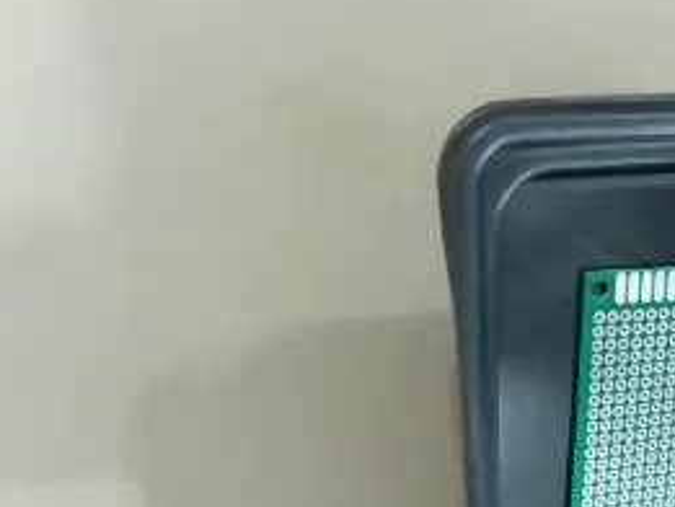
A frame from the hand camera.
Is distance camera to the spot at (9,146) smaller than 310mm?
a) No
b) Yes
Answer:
b
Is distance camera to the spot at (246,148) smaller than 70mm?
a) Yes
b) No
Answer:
b
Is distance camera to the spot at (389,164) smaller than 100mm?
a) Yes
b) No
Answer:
b
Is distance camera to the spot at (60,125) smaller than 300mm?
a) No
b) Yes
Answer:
b
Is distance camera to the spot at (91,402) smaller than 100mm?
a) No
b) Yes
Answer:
a
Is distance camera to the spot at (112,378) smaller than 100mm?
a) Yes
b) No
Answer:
b
